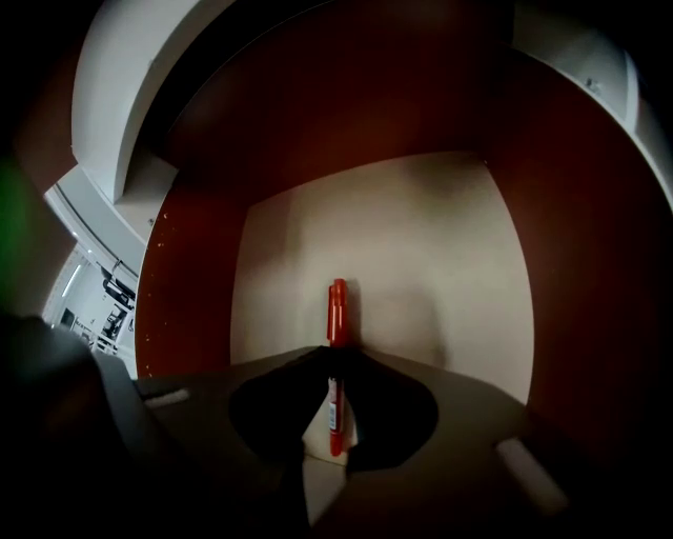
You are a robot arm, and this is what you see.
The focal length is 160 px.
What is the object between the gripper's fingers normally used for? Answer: It is normally used for writing or drawing.
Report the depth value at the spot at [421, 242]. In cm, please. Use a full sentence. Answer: Measured from the camera, the spot at [421, 242] is 11.3 cm away.
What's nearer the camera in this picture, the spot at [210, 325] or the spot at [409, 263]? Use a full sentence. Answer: Of the spot at [210, 325] and the spot at [409, 263], the camera is closer to the spot at [409, 263].
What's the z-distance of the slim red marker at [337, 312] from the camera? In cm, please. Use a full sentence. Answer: The depth of the slim red marker at [337, 312] is 11.1 cm.
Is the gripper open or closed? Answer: The gripper looks nearly closed, with its fingers around a slim object.
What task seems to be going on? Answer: Picking up or placing a marker
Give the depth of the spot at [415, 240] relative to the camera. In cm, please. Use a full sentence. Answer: From the lens, the spot at [415, 240] is about 11.5 cm away.
